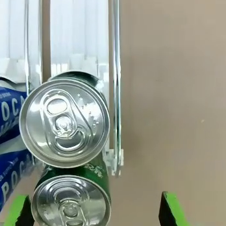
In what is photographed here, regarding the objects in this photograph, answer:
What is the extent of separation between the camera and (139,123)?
0.916 ft

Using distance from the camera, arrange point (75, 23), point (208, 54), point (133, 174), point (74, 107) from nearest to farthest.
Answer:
point (74, 107) → point (75, 23) → point (208, 54) → point (133, 174)

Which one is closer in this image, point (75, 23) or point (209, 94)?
point (75, 23)

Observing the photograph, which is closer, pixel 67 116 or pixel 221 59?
pixel 67 116

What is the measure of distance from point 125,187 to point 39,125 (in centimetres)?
19.8

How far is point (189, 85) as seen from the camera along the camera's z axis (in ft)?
0.898

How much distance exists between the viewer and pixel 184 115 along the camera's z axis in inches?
11.03

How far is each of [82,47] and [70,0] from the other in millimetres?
57

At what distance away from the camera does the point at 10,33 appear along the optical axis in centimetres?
24.5

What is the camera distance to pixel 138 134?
0.924ft

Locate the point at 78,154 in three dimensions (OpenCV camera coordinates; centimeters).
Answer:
(-1.9, 2.4, 13.2)

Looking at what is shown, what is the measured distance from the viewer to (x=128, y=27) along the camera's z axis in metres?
0.258

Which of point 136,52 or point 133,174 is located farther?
point 133,174

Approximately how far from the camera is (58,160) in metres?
0.132

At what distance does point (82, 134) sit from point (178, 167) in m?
0.201

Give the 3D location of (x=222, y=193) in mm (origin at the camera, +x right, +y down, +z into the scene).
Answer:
(160, 115, 306)

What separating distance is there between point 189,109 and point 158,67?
6.4cm

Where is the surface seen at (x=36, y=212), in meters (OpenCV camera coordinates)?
(-0.049, 0.063, 0.136)

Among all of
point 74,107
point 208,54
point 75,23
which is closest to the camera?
point 74,107

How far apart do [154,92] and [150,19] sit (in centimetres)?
8.4

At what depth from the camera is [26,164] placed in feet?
0.700

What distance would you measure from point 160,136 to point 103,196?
160mm

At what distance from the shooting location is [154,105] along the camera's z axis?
276mm
